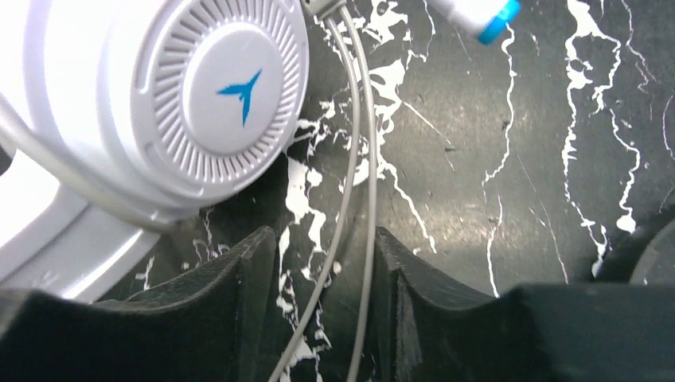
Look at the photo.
The spot at 98,80 — depth? (Unit: mm)
Answer:
77 mm.
Tell me how far it is between the spot at 435,127 and the spot at 21,29. (Unit: mm)
Answer:
146 mm.
From where the camera stands, is the spot at 618,231 or the spot at 76,116 closer?
Answer:
The spot at 76,116.
Can you estimate how far the spot at 76,116 is from the spot at 655,358? (Unit: mm)
Answer:
106 mm.
How far is the spot at 435,127 from me, looking through this camera? (Unit: mm)
Answer:
164 mm.
How distant is the spot at 98,80 from the spot at 618,231? (Unit: mm)
Answer:
188 mm.
Tell me the distance between the camera and the spot at 89,235. (Unit: mm)
Answer:
96 mm.
